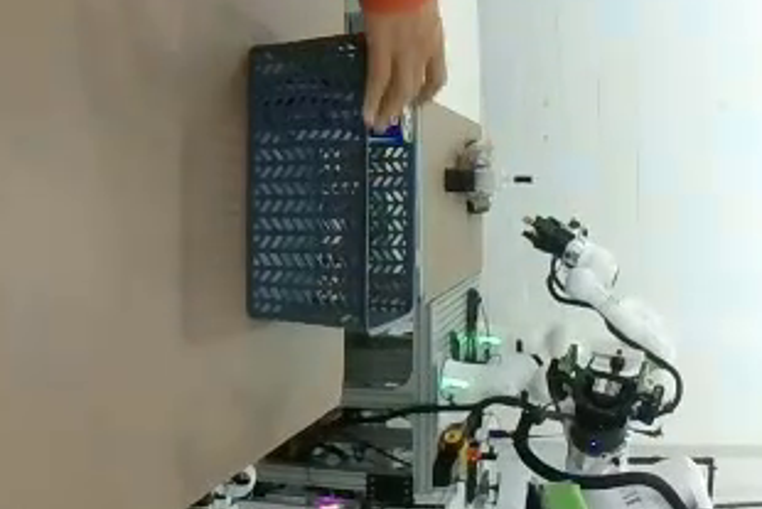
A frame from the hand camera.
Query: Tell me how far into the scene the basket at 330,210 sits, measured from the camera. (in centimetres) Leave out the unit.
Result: 83.2
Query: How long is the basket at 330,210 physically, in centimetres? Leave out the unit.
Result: 27.4
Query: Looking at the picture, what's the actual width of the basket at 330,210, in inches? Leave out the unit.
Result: 6.4
